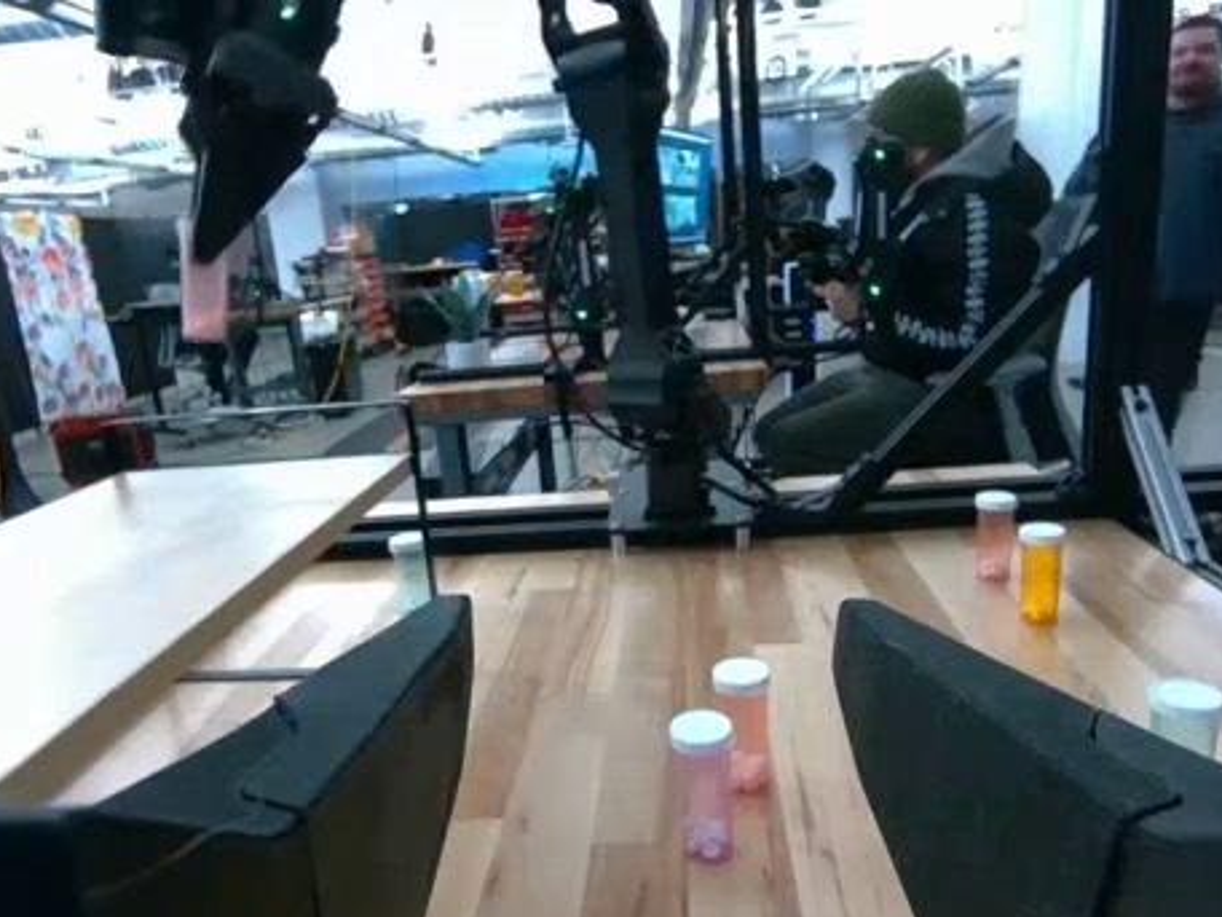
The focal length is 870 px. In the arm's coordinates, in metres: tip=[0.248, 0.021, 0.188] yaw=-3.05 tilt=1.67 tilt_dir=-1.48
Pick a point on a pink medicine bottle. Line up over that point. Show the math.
Pink medicine bottle: at (703, 736)
Going straight down, the gripper lands: below the picture
Offset right in the picture ≈ 0.020 m
Offset up in the picture ≈ 0.220 m
Picture right, in the arm's axes = (cos(yaw), sin(yaw)) = (cos(-3.05), sin(-3.05)) = (-0.996, -0.091)
Picture up, in the arm's axes = (-sin(yaw), cos(yaw)) = (0.091, -0.996)
Move = offset right · picture right + offset up · picture up = 0.020 · (-0.996, -0.091) + 0.220 · (0.091, -0.996) = (0.000, -0.221) m
Target = tip + move = (0.248, 0.021) + (0.000, -0.221) = (0.248, -0.200) m
Distance to move = √(0.000² + (-0.221)²) = 0.221 m
Lined up before moving (within 0.02 m)? 0.221 ≥ 0.02, so no
